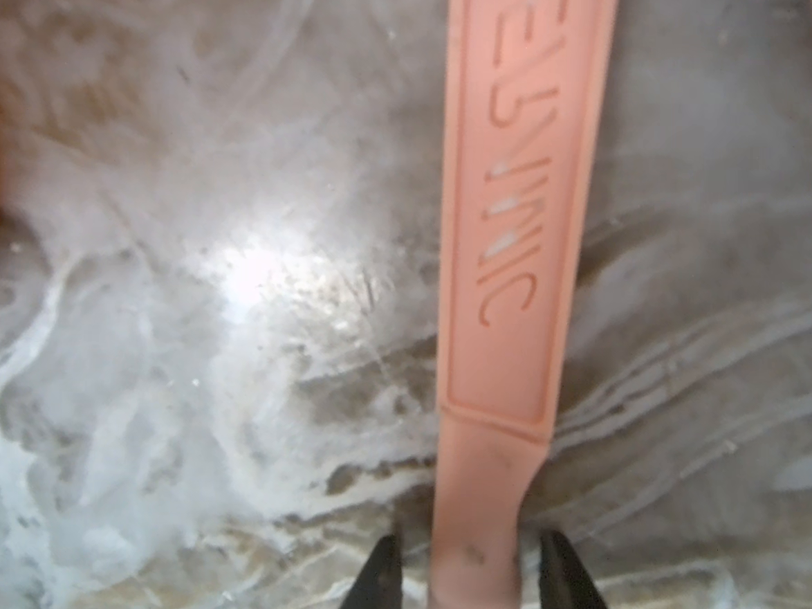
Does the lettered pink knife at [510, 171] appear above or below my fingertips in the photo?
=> Above.
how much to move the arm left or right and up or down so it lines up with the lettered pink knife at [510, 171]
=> Right by 0.4cm, up by 7.4cm.
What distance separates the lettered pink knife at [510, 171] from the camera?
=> About 6.1cm.
